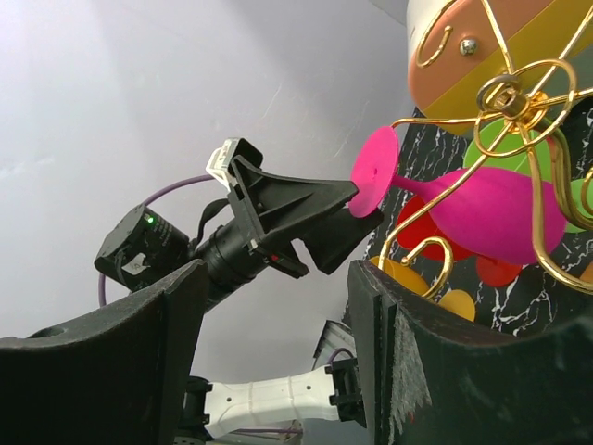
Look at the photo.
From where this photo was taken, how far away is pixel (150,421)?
0.090 m
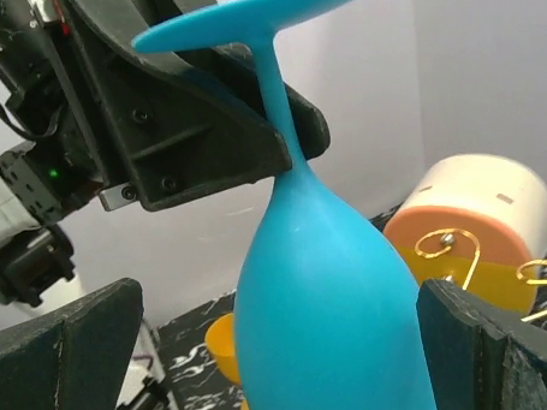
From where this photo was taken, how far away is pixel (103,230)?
0.870 m
